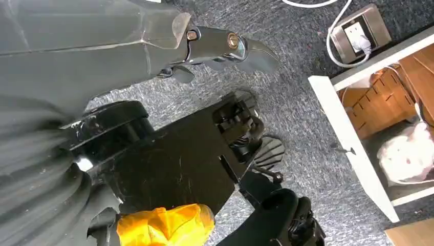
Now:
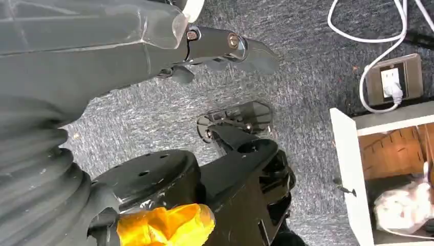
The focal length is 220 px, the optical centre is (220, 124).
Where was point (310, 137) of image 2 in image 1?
[298, 110]
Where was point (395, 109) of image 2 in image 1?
[368, 59]
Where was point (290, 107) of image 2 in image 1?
[271, 87]
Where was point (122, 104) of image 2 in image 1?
hidden
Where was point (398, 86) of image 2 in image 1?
[364, 37]
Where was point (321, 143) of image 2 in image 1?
[310, 114]
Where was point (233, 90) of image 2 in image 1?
[213, 86]
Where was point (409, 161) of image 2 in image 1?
[399, 107]
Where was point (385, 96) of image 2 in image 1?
[356, 51]
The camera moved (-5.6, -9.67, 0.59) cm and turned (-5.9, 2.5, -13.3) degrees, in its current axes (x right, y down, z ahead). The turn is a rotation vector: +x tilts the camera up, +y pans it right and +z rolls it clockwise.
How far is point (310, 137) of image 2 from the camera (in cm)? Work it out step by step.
Same point in image 1: (298, 110)
Lens distortion: small
Corrected for the turn = (298, 110) rotated by (5.9, -2.5, 13.3) degrees = (292, 105)
Disparity in y = 105 - 137 = -32 px
Pixels from centre = 105 - 124 = -19 px
Depth = (focal length * move down - pixels from centre * move ahead) / disparity = (220 * (-9.67) - (-19) * 0.59) / (-32) = (-2127.4 - (-11.21)) / (-32) = -2116.19 / (-32) = 66.1 cm
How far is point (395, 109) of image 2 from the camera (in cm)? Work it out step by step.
Same point in image 1: (368, 59)
Lens distortion: small
Corrected for the turn = (368, 59) rotated by (5.9, -2.5, 13.3) degrees = (372, 71)
Disparity in y = 71 - 109 = -38 px
Pixels from centre = 71 - 124 = -53 px
Depth = (focal length * move down - pixels from centre * move ahead) / disparity = (220 * (-9.67) - (-53) * 0.59) / (-38) = (-2127.4 - (-31.27)) / (-38) = -2096.13 / (-38) = 55.2 cm
